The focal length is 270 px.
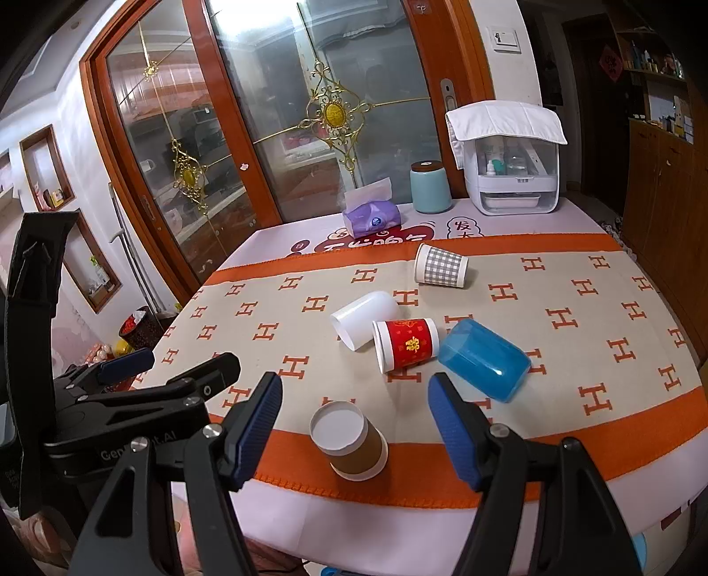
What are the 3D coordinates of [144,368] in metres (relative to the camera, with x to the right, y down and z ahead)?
(-0.175, 0.053, 0.171)

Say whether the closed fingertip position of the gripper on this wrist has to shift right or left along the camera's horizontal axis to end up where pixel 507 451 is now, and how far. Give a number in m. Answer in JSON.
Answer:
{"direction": "right", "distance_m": 0.047}

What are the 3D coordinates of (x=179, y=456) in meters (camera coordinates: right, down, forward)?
(-0.058, 0.050, 0.065)

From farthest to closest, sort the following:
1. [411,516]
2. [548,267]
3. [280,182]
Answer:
[280,182] → [548,267] → [411,516]

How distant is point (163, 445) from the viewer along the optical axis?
0.07 m

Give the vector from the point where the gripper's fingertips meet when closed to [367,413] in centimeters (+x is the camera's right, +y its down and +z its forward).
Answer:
(1.4, 9.8, 19.1)

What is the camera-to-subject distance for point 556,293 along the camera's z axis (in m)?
0.37

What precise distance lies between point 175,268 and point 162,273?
84 millimetres

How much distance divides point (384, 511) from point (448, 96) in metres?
0.91

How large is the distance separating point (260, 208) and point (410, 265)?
65.3 centimetres

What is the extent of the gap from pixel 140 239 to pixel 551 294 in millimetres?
1646

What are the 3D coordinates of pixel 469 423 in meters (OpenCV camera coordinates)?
(0.040, 0.041, 0.083)

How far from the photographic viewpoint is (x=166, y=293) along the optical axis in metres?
1.32

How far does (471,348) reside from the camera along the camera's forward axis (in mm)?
289

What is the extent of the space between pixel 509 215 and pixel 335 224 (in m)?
0.51

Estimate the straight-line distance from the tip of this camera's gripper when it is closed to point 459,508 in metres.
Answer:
0.21

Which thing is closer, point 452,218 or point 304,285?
point 304,285

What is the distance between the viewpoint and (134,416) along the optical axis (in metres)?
0.08

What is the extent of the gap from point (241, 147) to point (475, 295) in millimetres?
853

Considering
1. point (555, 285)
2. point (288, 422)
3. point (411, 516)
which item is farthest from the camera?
point (555, 285)

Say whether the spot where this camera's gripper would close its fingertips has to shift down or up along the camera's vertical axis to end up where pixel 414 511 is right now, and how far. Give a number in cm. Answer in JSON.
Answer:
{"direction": "down", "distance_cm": 17.3}

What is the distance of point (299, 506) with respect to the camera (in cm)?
24.0

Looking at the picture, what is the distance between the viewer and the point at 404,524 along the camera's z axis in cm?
20.4

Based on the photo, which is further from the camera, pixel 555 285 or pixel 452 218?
pixel 452 218

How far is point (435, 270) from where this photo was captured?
0.43m

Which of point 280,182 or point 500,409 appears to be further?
point 280,182

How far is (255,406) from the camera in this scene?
0.09 metres
